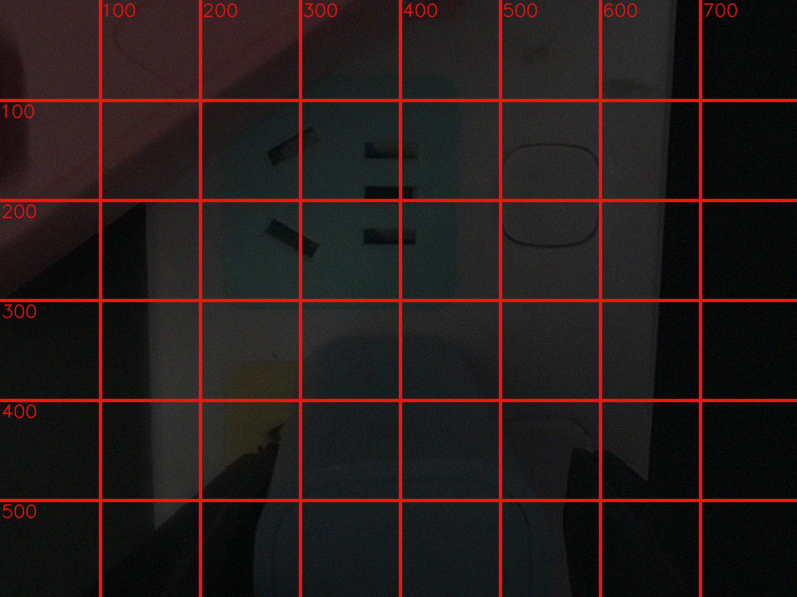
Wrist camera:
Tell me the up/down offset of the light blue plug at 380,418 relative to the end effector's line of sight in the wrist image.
up: 2.1 cm

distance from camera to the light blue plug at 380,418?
7.7 cm

